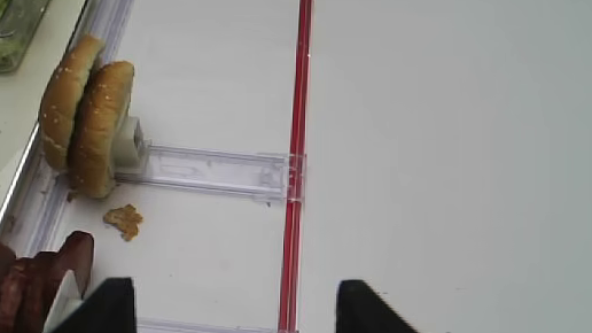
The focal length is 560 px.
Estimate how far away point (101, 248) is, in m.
0.367
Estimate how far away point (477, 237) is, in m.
0.379
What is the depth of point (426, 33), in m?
0.495
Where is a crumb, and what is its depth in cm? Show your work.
Pixel: (125, 221)
Opposite edges: (113, 209), (138, 231)
Size in the image = √((138 - 113)² + (231 - 209)²) = 33 px
Real size ≈ 2.4 cm
Distance = focal length × real size / size in the image = 560 × 2.4 / 33 = 40.7 cm
